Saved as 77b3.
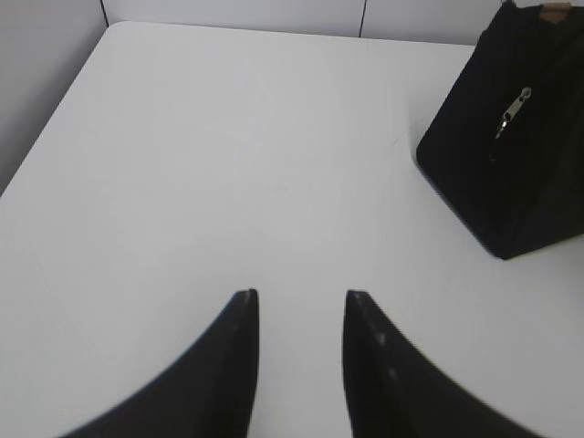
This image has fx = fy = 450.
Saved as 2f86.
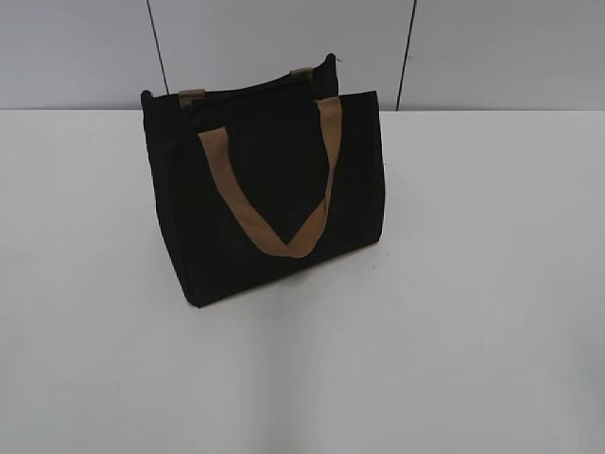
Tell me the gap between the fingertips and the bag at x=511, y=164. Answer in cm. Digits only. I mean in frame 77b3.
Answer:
31.1
